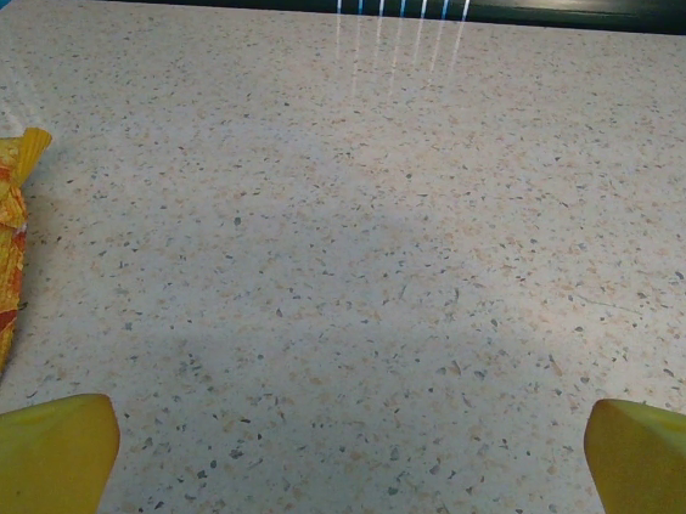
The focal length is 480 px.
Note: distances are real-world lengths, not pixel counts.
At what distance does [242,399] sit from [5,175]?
15.0 cm

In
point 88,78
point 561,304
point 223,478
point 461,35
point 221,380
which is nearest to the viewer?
point 223,478

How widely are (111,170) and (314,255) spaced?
12.5 cm

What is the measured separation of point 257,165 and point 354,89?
10.2 centimetres

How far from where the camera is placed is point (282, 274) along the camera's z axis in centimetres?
21.1

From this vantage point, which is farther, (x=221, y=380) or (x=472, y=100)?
(x=472, y=100)

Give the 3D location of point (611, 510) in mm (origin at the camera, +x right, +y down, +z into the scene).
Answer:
(49, 47, 87)

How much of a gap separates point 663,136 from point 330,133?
0.213 metres

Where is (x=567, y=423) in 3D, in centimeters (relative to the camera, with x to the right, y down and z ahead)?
(8.2, 6.1, 17.3)

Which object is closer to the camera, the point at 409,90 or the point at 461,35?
the point at 409,90

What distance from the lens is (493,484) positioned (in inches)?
6.22

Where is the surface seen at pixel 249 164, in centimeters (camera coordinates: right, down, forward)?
(-5.1, -5.1, 26.0)

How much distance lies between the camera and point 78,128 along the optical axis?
0.906 ft

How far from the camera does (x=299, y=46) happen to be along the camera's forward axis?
357mm

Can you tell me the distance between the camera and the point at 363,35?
372 millimetres

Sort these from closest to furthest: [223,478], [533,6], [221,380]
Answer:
[223,478]
[221,380]
[533,6]

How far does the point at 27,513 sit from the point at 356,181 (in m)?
0.209

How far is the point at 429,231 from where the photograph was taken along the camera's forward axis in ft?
0.764

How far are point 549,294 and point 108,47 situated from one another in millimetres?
341

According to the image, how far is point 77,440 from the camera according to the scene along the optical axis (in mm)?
81

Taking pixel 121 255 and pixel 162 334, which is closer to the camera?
pixel 162 334

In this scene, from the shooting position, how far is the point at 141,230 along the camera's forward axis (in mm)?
225

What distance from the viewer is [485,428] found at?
17.0 centimetres
